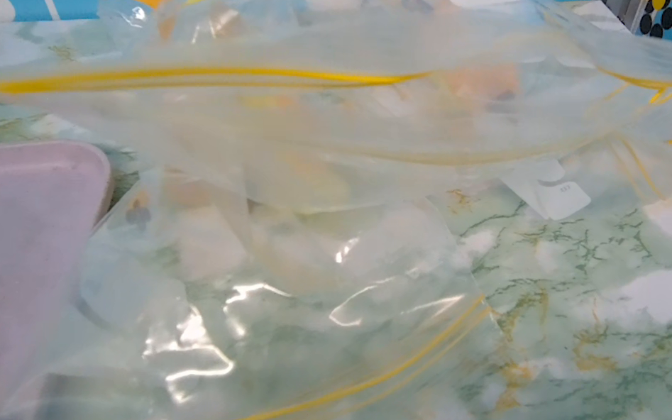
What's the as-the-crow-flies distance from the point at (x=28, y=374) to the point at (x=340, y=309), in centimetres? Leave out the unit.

11.6

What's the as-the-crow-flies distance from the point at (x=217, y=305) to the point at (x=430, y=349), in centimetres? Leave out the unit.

9.2

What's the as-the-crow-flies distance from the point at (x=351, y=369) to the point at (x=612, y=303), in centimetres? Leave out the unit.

12.0

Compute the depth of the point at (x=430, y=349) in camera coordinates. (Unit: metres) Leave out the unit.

0.195

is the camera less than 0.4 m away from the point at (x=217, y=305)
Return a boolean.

true

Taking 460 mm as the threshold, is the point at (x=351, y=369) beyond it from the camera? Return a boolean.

false

